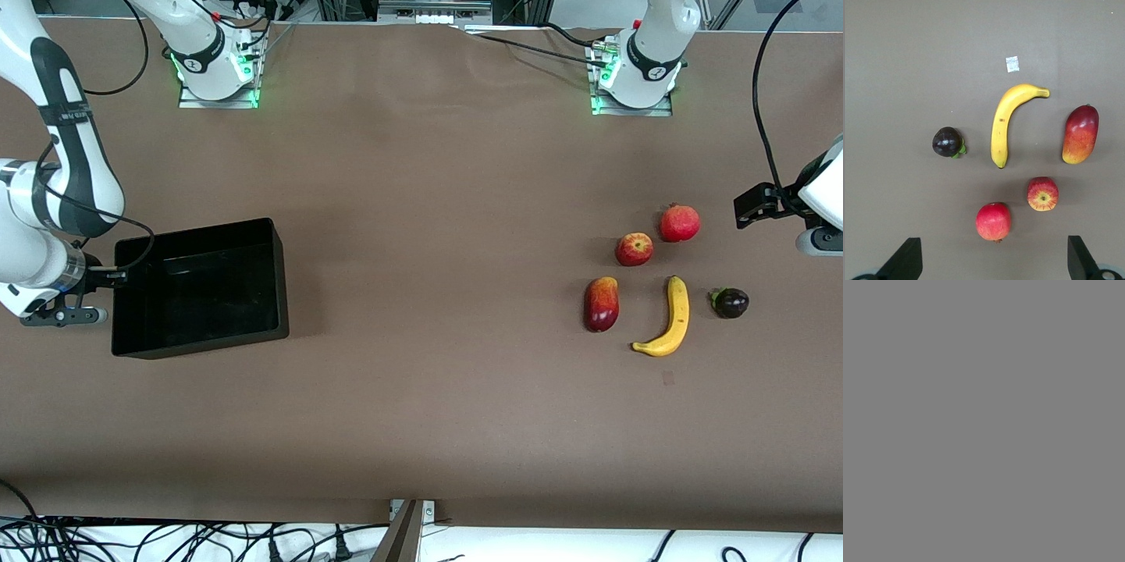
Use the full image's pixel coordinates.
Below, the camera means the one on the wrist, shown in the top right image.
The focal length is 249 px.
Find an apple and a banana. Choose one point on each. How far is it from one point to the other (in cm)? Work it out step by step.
Apple: at (1042, 194), depth ≈ 49.5 cm
Banana: at (1007, 122), depth ≈ 50.0 cm
Difference in the image plane ≈ 16.0 cm
Depth difference = 50.0 − 49.5 = 0.5 cm
Total distance = √(difference in the image plane² + depth difference²) = √(16.0² + 0.5²) = 16.0 cm
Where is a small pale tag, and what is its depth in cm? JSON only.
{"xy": [1011, 64], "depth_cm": 50.8}
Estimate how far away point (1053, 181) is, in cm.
54.9
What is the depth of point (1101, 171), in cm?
53.8
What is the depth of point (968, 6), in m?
0.491
